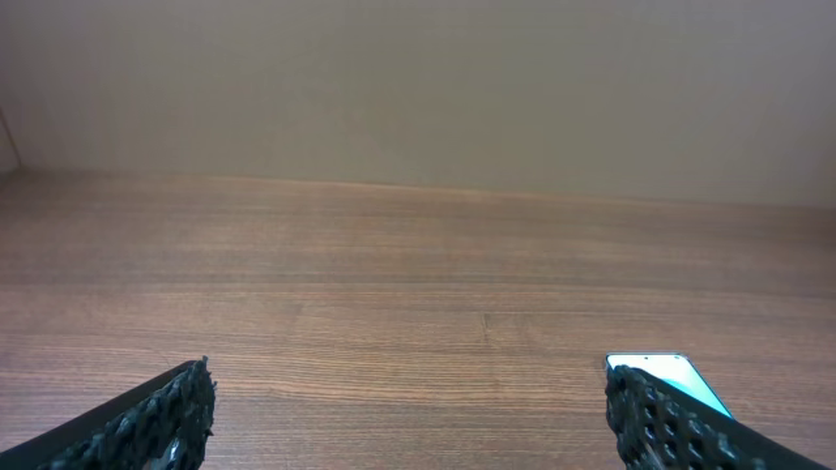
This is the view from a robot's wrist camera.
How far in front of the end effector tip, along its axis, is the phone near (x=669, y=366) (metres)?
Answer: Around 0.186 m forward.
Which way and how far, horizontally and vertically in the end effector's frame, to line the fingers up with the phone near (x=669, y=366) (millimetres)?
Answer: It's 201 mm to the right and 169 mm down.
